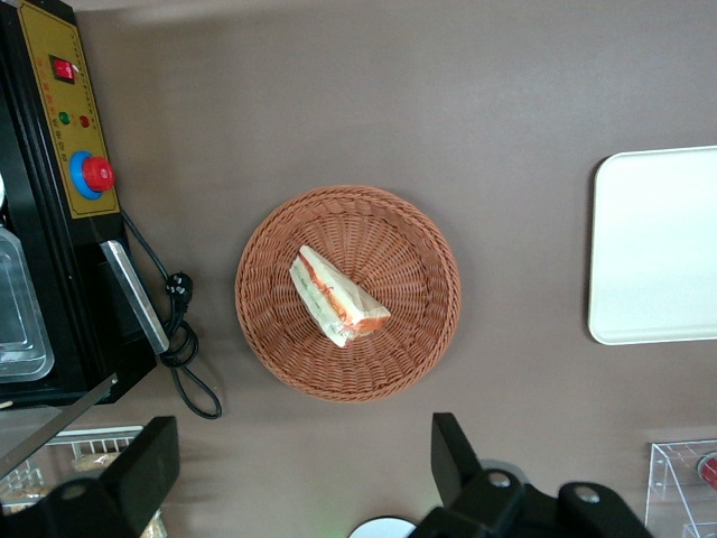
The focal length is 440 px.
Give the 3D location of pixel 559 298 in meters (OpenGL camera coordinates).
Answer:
(0.279, -0.034, -0.611)

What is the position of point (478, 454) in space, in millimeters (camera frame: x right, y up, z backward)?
(182, -279, -673)

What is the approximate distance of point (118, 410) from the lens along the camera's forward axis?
680 mm

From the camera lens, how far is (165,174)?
0.592 m

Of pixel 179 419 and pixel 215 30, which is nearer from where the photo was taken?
pixel 215 30

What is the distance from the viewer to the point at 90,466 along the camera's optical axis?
0.687m

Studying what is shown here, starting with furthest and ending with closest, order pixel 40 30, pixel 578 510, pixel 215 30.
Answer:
pixel 215 30 > pixel 40 30 > pixel 578 510

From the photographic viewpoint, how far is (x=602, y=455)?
2.178ft

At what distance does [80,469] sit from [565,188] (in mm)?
848

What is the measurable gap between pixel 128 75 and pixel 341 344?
0.446 m

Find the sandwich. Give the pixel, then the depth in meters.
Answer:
[336, 297], 0.520 meters

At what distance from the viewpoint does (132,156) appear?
588 millimetres

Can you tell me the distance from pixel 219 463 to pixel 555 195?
2.121 feet

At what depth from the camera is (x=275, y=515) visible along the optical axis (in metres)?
0.713

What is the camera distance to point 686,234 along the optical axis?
0.579 m

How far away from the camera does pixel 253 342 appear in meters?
0.589

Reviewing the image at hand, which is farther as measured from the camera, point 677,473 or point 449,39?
point 677,473

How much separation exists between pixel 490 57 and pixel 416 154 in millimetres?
148
